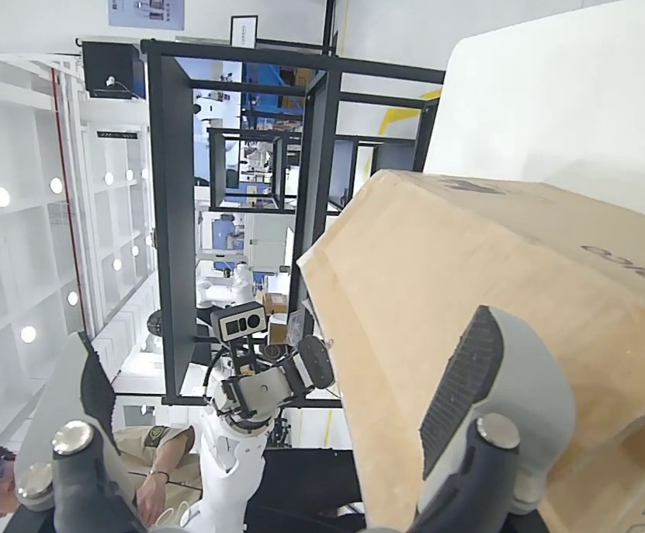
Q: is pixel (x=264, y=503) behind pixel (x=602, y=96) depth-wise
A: yes
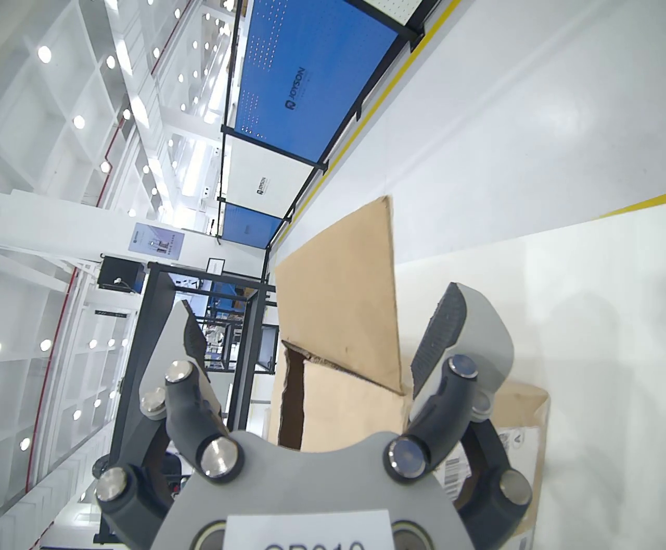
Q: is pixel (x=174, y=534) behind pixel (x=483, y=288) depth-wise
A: no
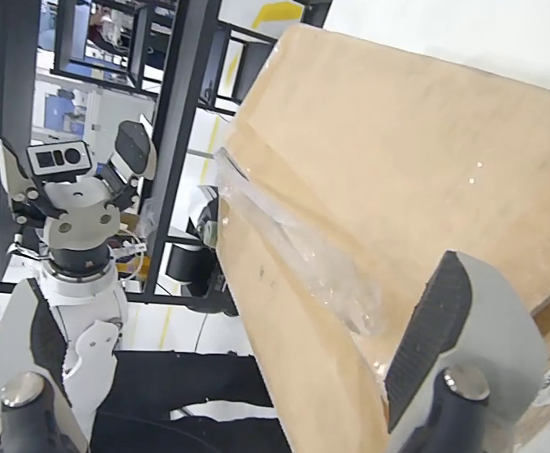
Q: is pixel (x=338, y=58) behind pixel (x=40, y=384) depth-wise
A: yes
